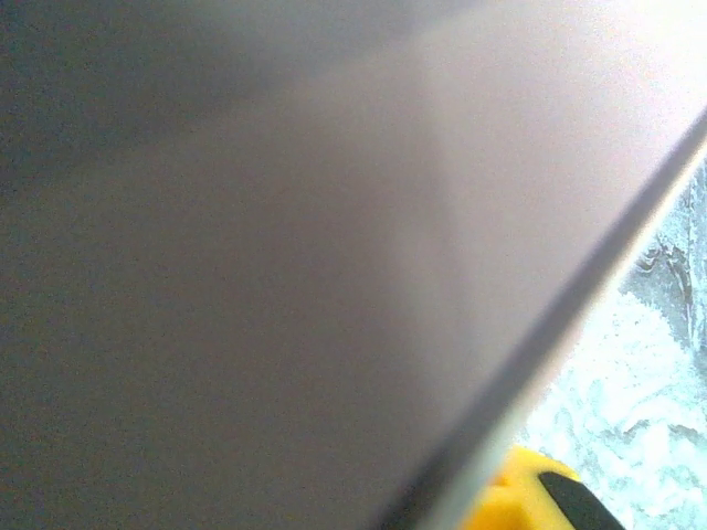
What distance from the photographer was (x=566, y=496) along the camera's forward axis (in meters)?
0.057

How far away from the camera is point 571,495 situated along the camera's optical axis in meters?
0.057

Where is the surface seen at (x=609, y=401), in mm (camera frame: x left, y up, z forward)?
(-105, -56, 175)

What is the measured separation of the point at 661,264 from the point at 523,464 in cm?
20.1

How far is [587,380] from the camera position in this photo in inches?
6.60

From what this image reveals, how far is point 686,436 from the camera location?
0.208 metres

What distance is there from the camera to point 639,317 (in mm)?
196

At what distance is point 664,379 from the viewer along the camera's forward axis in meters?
0.202

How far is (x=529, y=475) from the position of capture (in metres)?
0.061

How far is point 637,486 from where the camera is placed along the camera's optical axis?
17.9 centimetres

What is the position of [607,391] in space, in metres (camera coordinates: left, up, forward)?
(-0.104, -0.051, 0.175)

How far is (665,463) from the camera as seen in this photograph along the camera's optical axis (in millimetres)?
194

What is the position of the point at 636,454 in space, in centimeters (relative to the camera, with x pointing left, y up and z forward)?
(-12.1, -8.0, 18.2)
